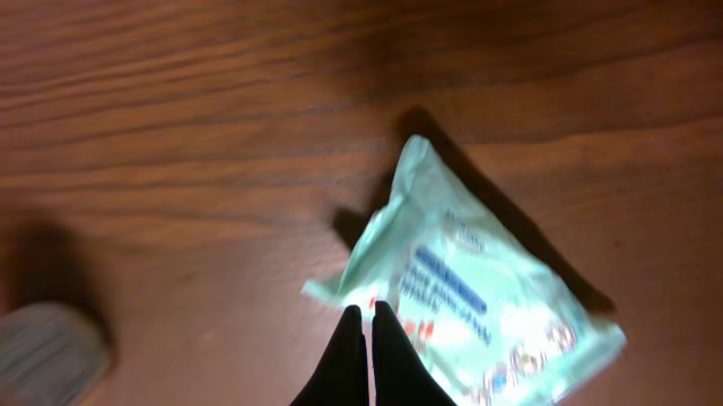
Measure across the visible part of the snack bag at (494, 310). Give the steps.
Real span ≈ 12.1 cm
Opposite edges: (371, 220), (587, 378)
Apparent span = √((587 − 371)² + (378 − 220)²) = 268 px
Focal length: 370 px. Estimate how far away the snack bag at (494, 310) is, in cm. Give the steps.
Distance from the camera = focal length × real span ÷ apparent span = 370 × 12.1 ÷ 268 = 16.7 cm
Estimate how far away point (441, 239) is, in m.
0.15
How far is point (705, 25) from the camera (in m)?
0.14
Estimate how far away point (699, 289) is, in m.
0.16
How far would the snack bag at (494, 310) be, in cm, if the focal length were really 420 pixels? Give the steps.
Distance from the camera = focal length × real span ÷ apparent span = 420 × 12.1 ÷ 268 = 19.0 cm
